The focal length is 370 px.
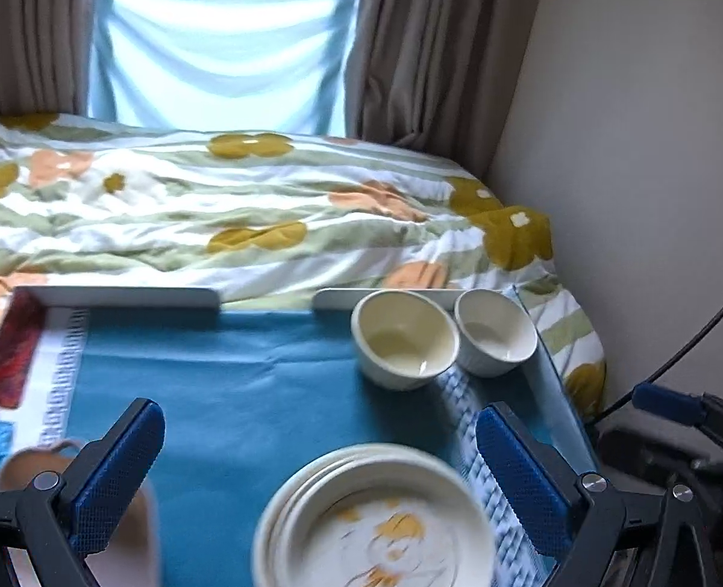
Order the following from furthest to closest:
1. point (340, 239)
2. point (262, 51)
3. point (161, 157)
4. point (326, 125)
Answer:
point (326, 125) > point (262, 51) > point (161, 157) > point (340, 239)

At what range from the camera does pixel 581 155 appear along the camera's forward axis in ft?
3.30

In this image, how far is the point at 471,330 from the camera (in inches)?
17.73

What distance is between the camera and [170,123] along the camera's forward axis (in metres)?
1.24

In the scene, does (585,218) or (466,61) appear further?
(466,61)

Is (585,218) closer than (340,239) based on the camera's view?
No

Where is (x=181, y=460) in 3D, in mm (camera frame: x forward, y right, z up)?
(281, -158, -151)

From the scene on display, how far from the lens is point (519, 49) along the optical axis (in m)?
1.14

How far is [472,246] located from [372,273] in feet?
0.98

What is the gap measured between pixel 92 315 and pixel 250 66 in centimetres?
124.6

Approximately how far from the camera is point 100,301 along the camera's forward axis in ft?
1.17

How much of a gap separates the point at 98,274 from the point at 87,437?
491 mm

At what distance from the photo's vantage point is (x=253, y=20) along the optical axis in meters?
1.07

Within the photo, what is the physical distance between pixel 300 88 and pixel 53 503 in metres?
1.56

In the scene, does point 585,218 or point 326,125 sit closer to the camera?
point 585,218

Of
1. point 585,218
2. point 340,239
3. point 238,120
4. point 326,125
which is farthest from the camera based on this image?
point 326,125

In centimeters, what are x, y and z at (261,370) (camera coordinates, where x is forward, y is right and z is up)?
(37.3, -10.4, -8.1)

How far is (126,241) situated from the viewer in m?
0.69

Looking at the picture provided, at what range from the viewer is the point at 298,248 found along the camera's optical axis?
739 mm

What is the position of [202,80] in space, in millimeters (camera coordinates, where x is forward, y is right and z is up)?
(1174, -591, 833)

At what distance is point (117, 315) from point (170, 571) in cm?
28.8

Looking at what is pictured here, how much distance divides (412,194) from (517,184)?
0.53 meters

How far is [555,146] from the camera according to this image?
1.11 meters
